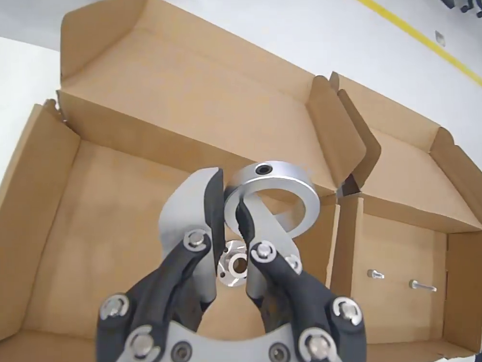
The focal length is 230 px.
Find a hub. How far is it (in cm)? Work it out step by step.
Location: (230, 267)
Edges: (232, 240), (232, 286)
Size in pixels = 286 − 240 = 46 px
Real size ≈ 5.6 cm
Distance from the camera = focal length × real size ÷ size in pixels = 230 × 5.6 ÷ 46 = 28.0 cm
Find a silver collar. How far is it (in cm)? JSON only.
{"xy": [310, 199], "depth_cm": 12.3}
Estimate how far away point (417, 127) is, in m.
0.481
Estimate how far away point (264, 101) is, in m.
0.348
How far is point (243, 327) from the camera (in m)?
0.284
